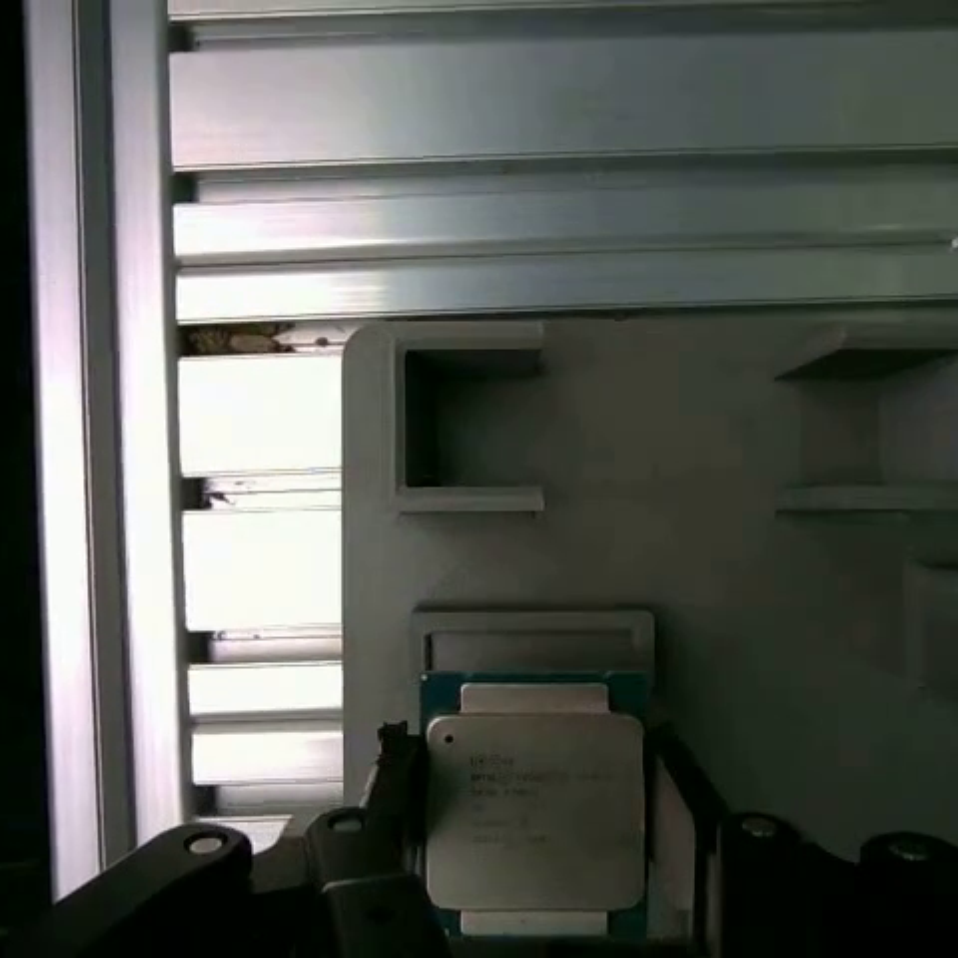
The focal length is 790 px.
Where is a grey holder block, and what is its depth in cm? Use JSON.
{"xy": [897, 398], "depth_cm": 18.8}
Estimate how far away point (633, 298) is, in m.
0.205
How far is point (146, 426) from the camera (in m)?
0.206
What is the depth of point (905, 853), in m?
0.103
